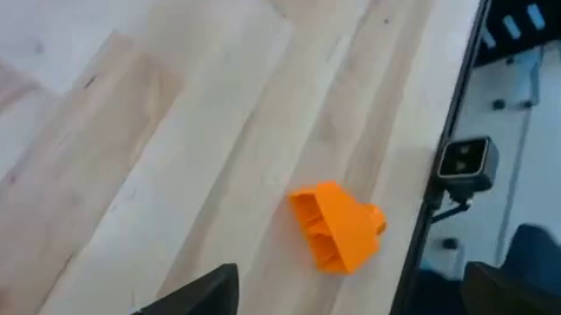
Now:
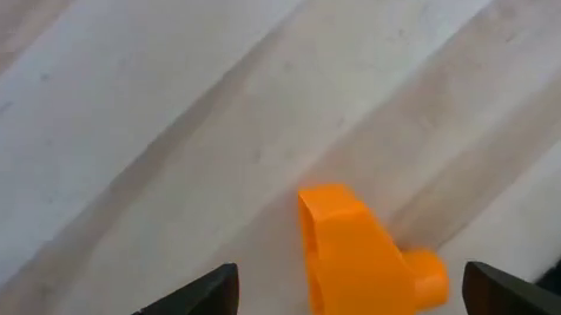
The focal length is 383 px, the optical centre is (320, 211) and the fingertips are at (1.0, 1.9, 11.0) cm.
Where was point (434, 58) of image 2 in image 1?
[322, 110]
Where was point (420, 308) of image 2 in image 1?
[377, 233]
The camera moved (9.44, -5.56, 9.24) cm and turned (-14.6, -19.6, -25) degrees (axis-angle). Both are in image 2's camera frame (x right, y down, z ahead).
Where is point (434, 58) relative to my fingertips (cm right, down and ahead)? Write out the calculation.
In image 1: (322, 110)
Lens distortion: small
Corrected for the turn = (322, 110) rotated by (14.6, 19.6, 25) degrees = (540, 28)
Parallax in x = 540 - 434 = 106 px
Pixels from centre = 540 - 320 = 220 px
Depth = (focal length * move right - pixels from centre * move ahead) / parallax = (383 * 9.44 - 220 * 9.24) / 106 = (3615.52 - 2032.8) / 106 = 1582.72 / 106 = 14.9 cm
Right of the camera = (x - centre x) * depth / focal length = (434 - 320) * 14.9 / 383 = 4.4 cm
Down from the camera = (y - centre y) * depth / focal length = (58 - 211) * 14.9 / 383 = -6.0 cm
Offset = (right, down, depth) - fingertips = (4.4, -6.0, 14.9) - (1.0, 1.9, 11.0) = (3.4, -7.9, 3.9) cm
If I closed now, would that point be between the fingertips? no
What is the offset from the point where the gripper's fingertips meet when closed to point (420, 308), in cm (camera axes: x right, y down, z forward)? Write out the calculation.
In image 1: (377, 233)
Lens distortion: small
Corrected for the turn = (377, 233) rotated by (14.6, 19.6, 25) degrees = (527, 190)
Parallax in y = 190 - 308 = -118 px
Pixels from centre = 190 - 211 = -21 px
Depth = (focal length * move down - pixels from centre * move ahead) / parallax = (383 * (-5.56) - (-21) * 9.24) / (-118) = (-2129.48 - (-194.04)) / (-118) = -1935.44 / (-118) = 16.4 cm
Right of the camera = (x - centre x) * depth / focal length = (420 - 320) * 16.4 / 383 = 4.3 cm
Down from the camera = (y - centre y) * depth / focal length = (308 - 211) * 16.4 / 383 = 4.2 cm
Offset = (right, down, depth) - fingertips = (4.3, 4.2, 16.4) - (1.0, 1.9, 11.0) = (3.3, 2.3, 5.4) cm
If I closed now, would that point be between the fingertips? no
